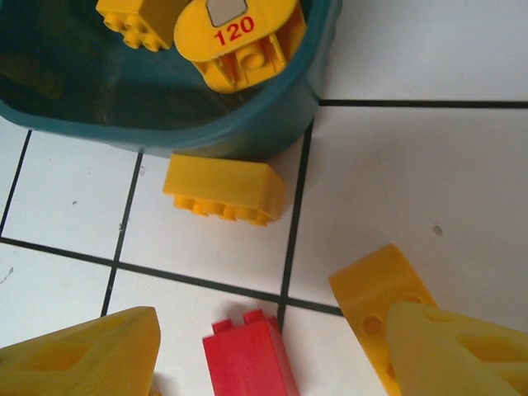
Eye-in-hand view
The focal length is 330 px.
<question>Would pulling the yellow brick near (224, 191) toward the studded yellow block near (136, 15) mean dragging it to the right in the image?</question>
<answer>No</answer>
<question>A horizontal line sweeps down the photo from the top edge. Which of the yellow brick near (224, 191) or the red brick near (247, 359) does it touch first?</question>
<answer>The yellow brick</answer>
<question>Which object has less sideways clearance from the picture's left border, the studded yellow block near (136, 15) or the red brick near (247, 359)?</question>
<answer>The studded yellow block</answer>
